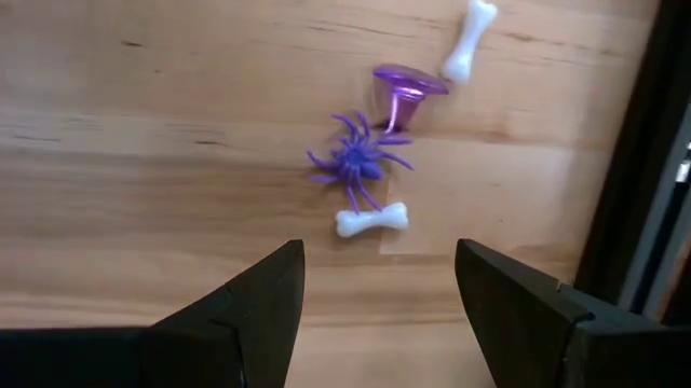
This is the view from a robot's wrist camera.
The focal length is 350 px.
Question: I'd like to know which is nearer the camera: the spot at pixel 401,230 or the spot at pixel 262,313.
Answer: The spot at pixel 262,313 sits closer.

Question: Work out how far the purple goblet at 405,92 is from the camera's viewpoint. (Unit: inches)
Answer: About 4.3 inches.

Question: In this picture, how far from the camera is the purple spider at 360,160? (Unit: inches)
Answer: Estimated at 4.5 inches.

